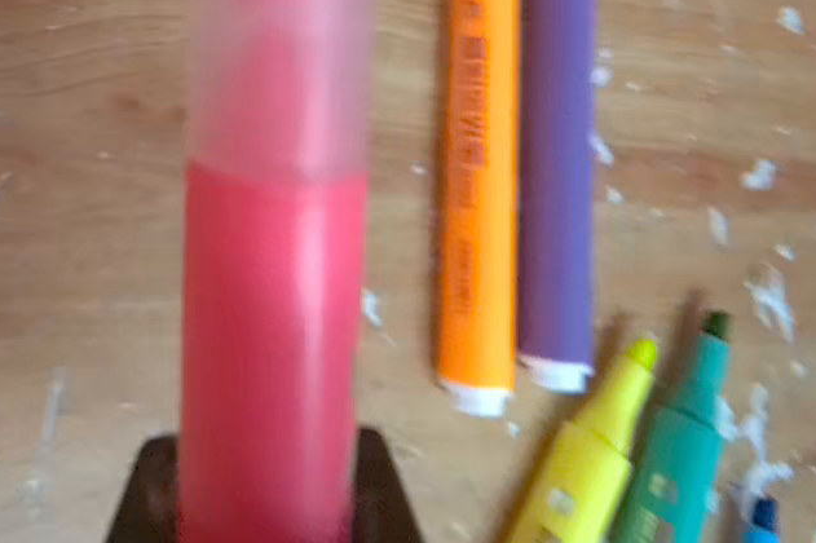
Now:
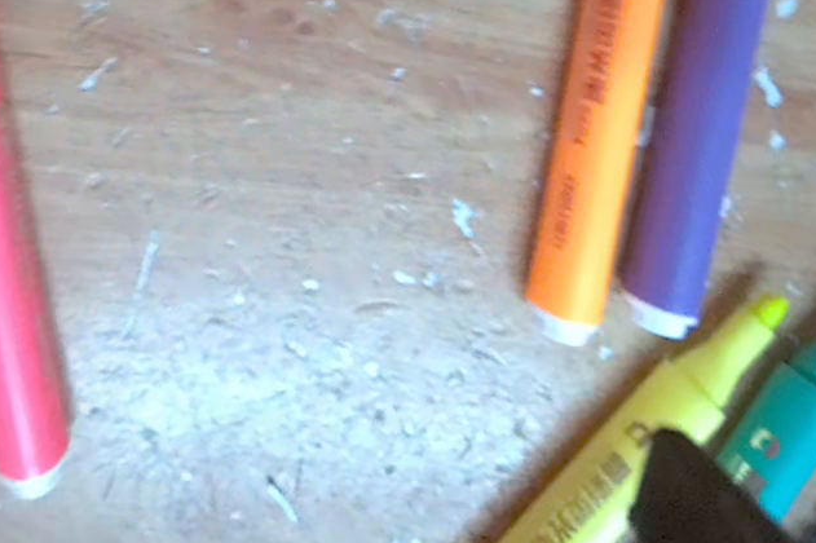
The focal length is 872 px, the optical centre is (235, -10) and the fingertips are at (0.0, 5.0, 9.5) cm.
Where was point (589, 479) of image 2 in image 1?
out of view
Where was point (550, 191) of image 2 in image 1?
[447, 262]
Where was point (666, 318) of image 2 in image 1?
[566, 371]
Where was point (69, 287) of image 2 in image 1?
out of view
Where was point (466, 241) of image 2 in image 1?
[375, 330]
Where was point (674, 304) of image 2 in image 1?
[571, 356]
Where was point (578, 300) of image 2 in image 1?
[491, 364]
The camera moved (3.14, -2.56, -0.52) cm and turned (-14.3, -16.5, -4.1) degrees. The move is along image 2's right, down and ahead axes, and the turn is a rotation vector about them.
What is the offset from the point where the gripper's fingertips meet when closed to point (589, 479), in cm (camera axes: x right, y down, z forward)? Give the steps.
Match in image 1: out of view, so can't triangulate
Estimated depth ≈ 19.0 cm
Right of the camera ≈ 7.7 cm
Down from the camera ≈ 10.0 cm
Offset = (right, down, depth) − fingertips = (7.7, 10.0, 19.0) − (0.0, 5.0, 9.5) = (7.7, 5.0, 9.5) cm
If I closed now, would that point be between the fingertips? no
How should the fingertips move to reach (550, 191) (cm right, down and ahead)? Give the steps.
Match in image 1: (447, 262)
Lens distortion: small
With the camera's turn undone = (447, 262) rotated by (14.3, 16.5, 4.1) degrees = (709, 77)
Shift in x = 709 − 550 = 159 px
Pixels from centre = 709 − 235 = 474 px
Depth = (focal length × move right − pixels from centre × move ahead) / shift = (872 × 3.14 − 474 × (-0.52)) / 159 = (2738.08 − (-246.48)) / 159 = 2984.56 / 159 = 18.8 cm
Right of the camera ≈ 6.8 cm
Down from the camera ≈ 4.1 cm
Offset = (right, down, depth) − fingertips = (6.8, 4.1, 18.8) − (0.0, 5.0, 9.5) = (6.8, -0.9, 9.3) cm
If I closed now, would that point be between the fingertips? no
